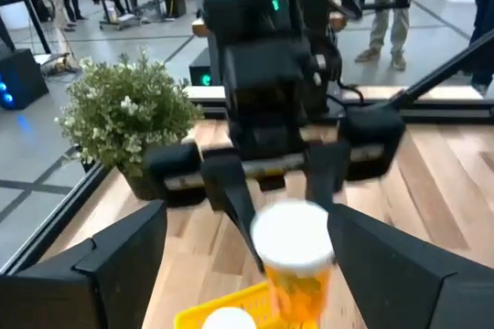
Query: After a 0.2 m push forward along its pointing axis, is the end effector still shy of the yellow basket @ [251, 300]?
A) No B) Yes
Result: A
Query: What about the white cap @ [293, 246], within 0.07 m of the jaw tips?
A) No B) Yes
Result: B
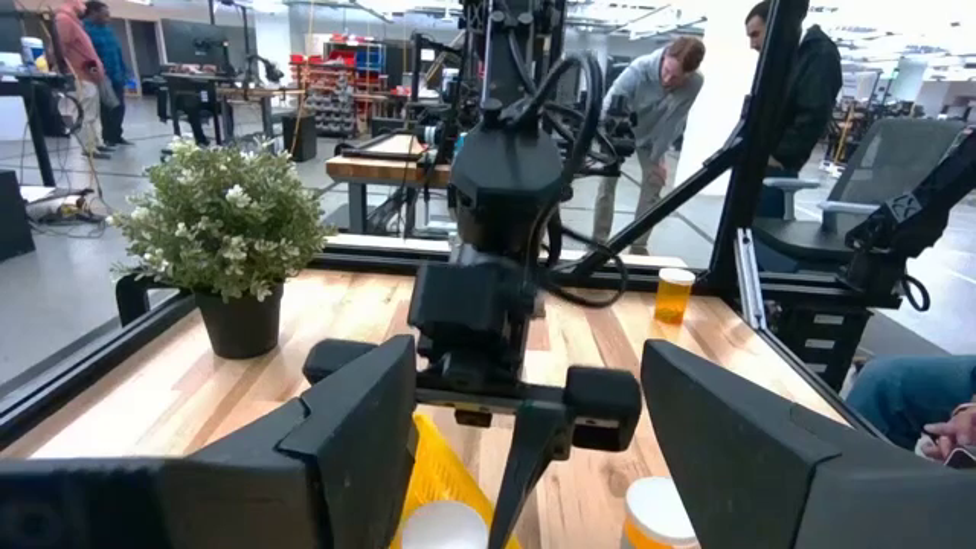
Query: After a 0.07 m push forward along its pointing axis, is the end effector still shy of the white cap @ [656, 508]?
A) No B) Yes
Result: B
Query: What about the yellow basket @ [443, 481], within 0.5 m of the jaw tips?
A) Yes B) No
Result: A
